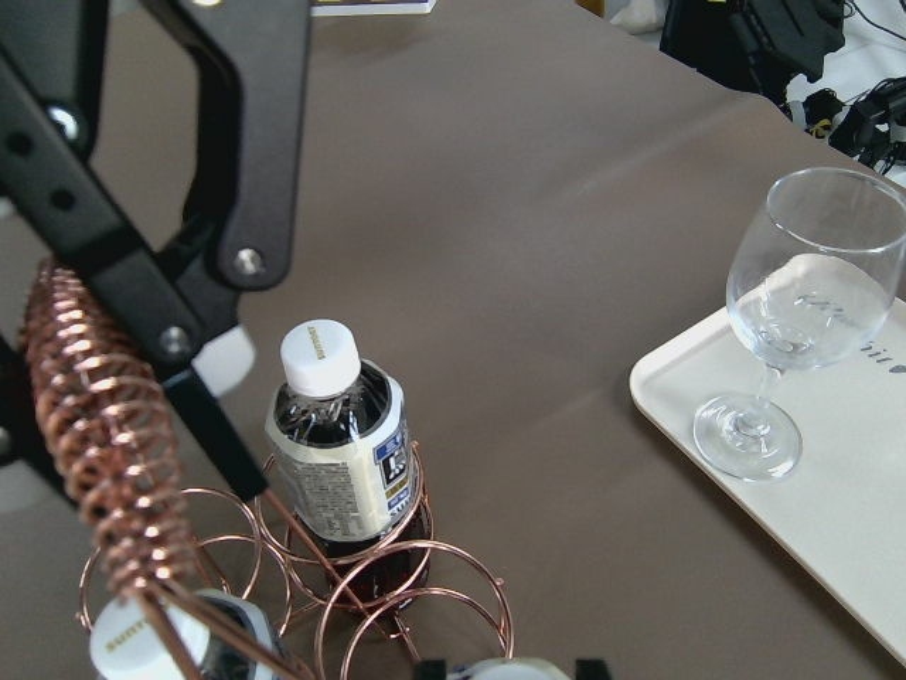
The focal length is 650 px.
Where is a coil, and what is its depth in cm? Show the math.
Position in the image: (102, 411)
Edge pixels: (44, 263), (166, 580)
Span in pixels = √((166 − 44)² + (580 − 263)²) = 340 px
Physical span ≈ 6.9 cm
Distance from the camera = focal length × physical span / span in pixels = 650 × 6.9 / 340 = 13.2 cm
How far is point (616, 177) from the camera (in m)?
0.654
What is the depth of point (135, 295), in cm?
12.8
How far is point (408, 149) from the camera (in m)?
0.729
